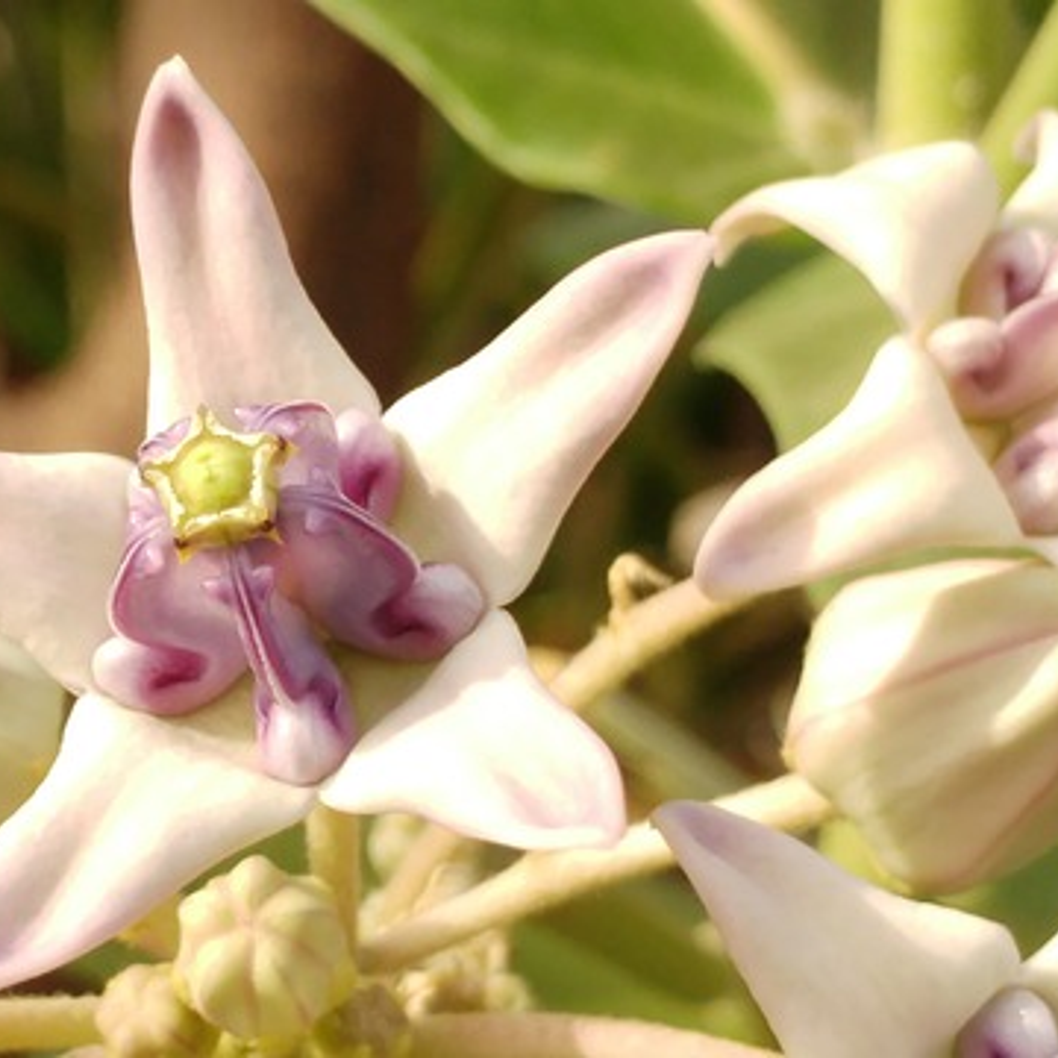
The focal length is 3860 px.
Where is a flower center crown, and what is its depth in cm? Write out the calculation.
Position in the image: (271, 577)
Opposite edges: (271, 407), (277, 777)
Apparent span = √((277 - 271)² + (777 - 407)²) = 370 px
True span ≈ 1.6 cm
Distance from the camera = focal length × true span / apparent span = 3860 × 1.6 / 370 = 16.7 cm
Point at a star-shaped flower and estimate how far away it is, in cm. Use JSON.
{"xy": [263, 565], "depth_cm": 16.7}
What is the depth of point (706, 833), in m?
0.152
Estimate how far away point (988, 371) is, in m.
0.171
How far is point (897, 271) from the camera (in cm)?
16.7
